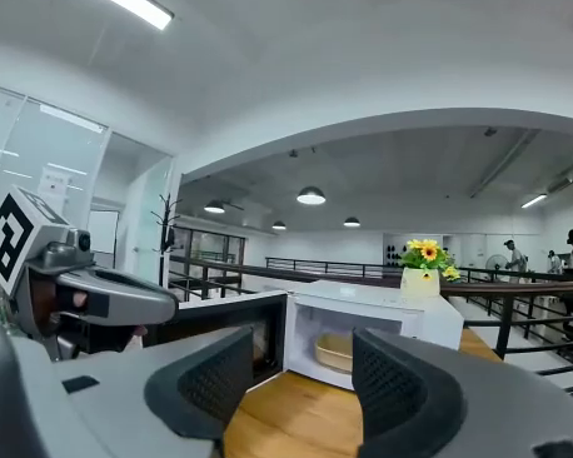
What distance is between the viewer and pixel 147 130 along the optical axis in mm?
2010

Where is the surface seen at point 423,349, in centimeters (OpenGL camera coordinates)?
(5.3, -4.7, -5.5)

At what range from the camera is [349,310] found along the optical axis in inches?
15.73

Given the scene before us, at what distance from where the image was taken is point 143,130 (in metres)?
1.972

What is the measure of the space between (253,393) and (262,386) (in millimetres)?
36

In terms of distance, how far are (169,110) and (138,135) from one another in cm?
59.0

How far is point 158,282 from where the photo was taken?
202.7 centimetres

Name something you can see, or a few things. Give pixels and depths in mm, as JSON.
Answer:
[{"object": "container", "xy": [335, 353], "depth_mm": 413}]

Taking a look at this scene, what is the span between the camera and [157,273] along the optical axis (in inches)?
81.44

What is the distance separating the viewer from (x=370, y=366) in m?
0.071

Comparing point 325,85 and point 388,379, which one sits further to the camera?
point 325,85

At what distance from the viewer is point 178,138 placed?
7.744 feet

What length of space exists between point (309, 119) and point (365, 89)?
51.4cm

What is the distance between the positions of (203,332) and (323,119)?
158.6 cm

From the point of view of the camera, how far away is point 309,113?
1486 mm

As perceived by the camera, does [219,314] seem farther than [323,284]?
No

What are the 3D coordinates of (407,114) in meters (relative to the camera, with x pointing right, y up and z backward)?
(0.818, 0.812, -1.064)

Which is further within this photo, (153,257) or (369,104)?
(153,257)
